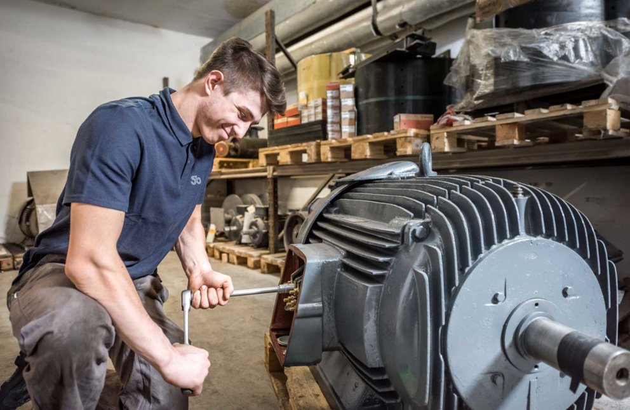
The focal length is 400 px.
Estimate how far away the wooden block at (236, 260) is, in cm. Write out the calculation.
Endpoints: (228, 257), (247, 262)
Physical size: about 21.9 cm
Size in the image = sqrt((247 - 228)^2 + (262 - 257)^2) = 20 px
Distance from the camera = focal length * physical size / size in the image = 400 * 21.9 / 20 = 438.0 cm
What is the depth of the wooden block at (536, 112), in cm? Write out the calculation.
Endpoints: (523, 113), (549, 110)
Physical size: about 13.1 cm
Size in the image = sqrt((549 - 523)^2 + (113 - 110)^2) = 26 px
Distance from the camera = focal length * physical size / size in the image = 400 * 13.1 / 26 = 201.5 cm
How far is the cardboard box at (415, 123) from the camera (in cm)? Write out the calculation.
Endpoints: (393, 122), (434, 122)
Physical size: about 28.4 cm
Size in the image = 434 - 393 = 41 px
Distance from the camera = focal length * physical size / size in the image = 400 * 28.4 / 41 = 277.1 cm
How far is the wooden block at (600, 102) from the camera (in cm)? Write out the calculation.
Endpoints: (581, 103), (619, 106)
Physical size: about 17.4 cm
Size in the image = sqrt((619 - 581)^2 + (106 - 103)^2) = 38 px
Distance from the camera = focal length * physical size / size in the image = 400 * 17.4 / 38 = 183.2 cm
